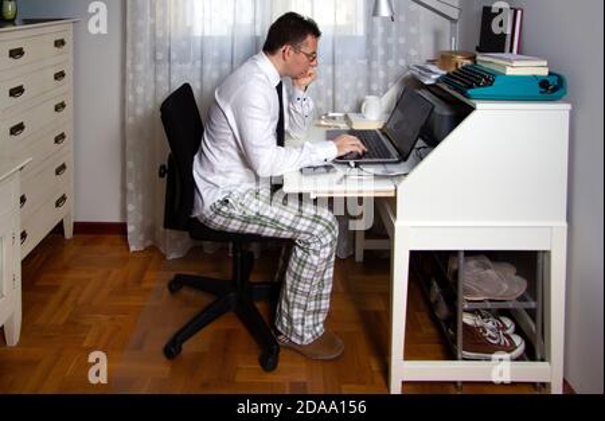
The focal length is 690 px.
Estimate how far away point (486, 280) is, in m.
2.281
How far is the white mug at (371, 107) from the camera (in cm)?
296.1
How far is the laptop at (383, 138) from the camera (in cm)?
245.5
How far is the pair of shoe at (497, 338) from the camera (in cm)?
226.4
